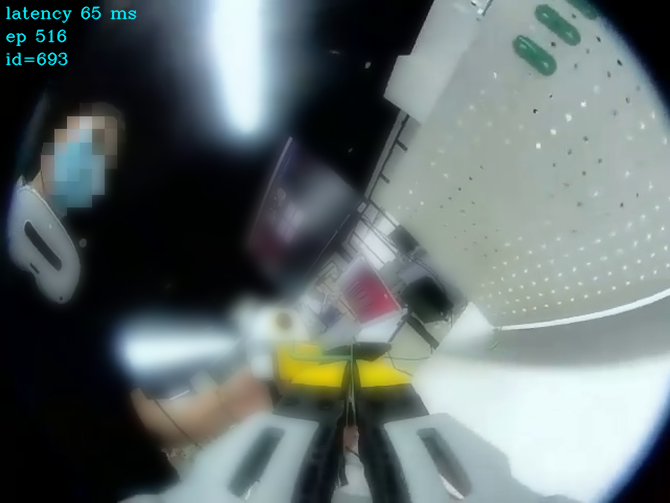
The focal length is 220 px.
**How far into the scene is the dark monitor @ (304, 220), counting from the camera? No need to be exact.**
0.7 m.

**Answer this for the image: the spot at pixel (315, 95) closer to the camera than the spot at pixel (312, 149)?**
No.

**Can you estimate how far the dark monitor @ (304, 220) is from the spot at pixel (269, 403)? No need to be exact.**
0.6 m.

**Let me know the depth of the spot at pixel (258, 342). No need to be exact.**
0.2 m.

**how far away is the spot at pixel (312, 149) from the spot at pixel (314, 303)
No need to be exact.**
5.1 m.

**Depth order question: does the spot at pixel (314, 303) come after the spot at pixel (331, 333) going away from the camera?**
Yes.

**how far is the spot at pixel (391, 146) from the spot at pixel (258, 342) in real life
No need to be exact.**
4.4 m.

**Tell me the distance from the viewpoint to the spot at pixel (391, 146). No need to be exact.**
3.9 m.

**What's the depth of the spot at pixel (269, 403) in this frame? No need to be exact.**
0.2 m.

